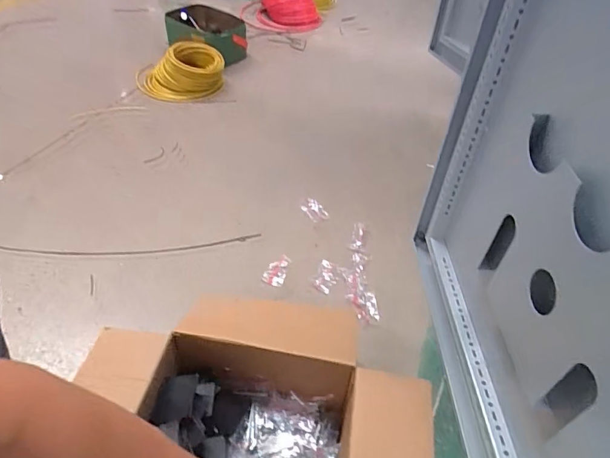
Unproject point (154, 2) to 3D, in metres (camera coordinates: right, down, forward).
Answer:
(-0.697, -1.050, 1.979)

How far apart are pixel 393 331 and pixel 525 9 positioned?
60.4 cm

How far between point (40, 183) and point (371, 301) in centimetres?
90.0

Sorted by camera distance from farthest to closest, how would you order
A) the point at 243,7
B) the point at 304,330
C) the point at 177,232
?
the point at 243,7
the point at 177,232
the point at 304,330

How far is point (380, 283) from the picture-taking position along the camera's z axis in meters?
0.932

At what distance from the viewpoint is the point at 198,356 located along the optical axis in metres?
0.631

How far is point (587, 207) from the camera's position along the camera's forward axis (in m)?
0.329

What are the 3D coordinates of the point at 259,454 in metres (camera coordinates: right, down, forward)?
(-0.066, 0.330, 0.626)

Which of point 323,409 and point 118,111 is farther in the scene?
point 118,111

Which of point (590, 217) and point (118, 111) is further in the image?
point (118, 111)

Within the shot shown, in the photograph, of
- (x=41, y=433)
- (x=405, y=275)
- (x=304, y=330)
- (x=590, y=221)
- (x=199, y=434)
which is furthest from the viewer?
(x=405, y=275)

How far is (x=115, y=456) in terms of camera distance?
12.37 inches

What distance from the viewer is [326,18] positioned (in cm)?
206.0

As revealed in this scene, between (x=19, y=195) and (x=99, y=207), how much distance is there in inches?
7.69

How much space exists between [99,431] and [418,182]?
104.0cm

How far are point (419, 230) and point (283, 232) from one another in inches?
15.22

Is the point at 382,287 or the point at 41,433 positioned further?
the point at 382,287

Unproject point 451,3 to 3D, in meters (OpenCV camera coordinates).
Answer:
(0.434, -0.668, 1.269)

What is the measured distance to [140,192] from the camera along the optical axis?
1.164 m

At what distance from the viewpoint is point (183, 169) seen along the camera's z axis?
48.49 inches

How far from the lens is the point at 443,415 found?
738mm

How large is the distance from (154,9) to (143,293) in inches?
62.53

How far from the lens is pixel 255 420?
2.131ft
